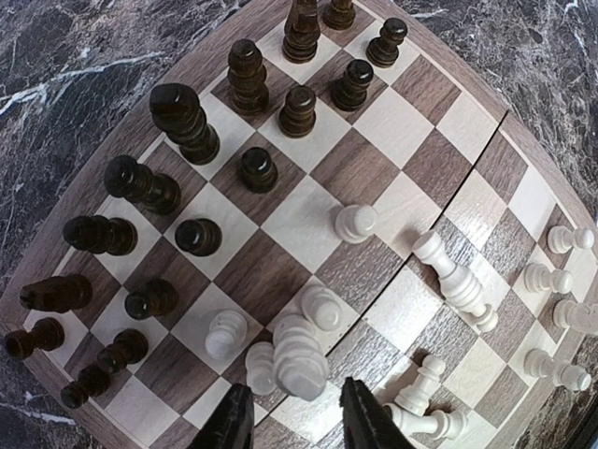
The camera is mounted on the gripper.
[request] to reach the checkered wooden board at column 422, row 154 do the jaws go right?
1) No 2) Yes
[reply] 2) Yes
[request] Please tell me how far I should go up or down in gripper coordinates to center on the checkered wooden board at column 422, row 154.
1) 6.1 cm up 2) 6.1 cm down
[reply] 1) 6.1 cm up
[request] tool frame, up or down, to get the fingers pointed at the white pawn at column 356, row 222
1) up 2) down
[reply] 1) up
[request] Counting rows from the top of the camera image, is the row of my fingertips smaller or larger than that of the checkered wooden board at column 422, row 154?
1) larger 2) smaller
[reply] 1) larger
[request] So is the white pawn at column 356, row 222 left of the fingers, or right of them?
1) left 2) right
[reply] 2) right
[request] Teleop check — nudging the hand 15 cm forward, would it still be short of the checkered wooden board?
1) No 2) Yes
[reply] 1) No
